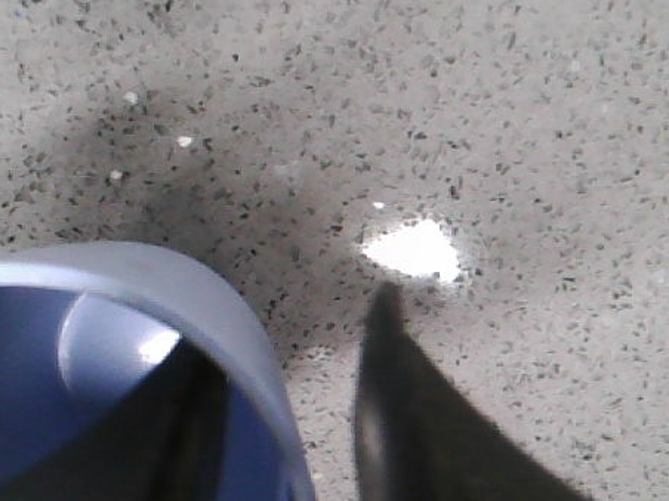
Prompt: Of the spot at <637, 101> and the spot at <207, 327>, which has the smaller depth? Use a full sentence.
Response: From the camera's viewpoint, the closer of the spot at <637, 101> and the spot at <207, 327> is the spot at <207, 327>.

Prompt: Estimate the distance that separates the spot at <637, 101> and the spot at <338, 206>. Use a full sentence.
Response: distance from the spot at <637, 101> to the spot at <338, 206> is roughly 9 cm

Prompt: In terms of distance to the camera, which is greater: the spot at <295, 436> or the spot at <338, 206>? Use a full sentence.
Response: Checking the spot at <295, 436> against the spot at <338, 206>, the farther from the camera turns out to be the spot at <338, 206>.

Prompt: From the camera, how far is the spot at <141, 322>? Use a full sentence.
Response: From the lens, the spot at <141, 322> is about 19 cm away.

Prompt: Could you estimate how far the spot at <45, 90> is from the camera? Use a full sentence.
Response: The distance between the lens and the spot at <45, 90> is 19 cm.

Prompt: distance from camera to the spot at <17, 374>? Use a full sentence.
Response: Seen from the camera, the spot at <17, 374> lies at a depth of 16 cm.

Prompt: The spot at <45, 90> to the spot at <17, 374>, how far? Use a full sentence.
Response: The direct distance between the spot at <45, 90> and the spot at <17, 374> works out to 7 cm.

